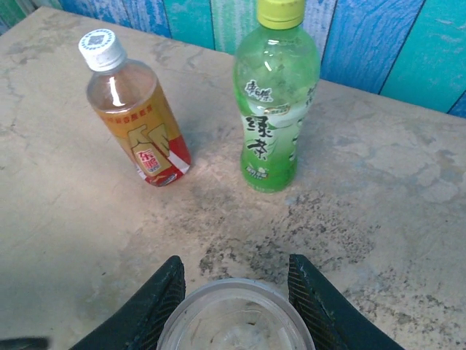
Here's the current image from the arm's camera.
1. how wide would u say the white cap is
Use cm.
2.9 cm
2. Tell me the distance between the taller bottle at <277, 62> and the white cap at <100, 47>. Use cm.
13.3 cm
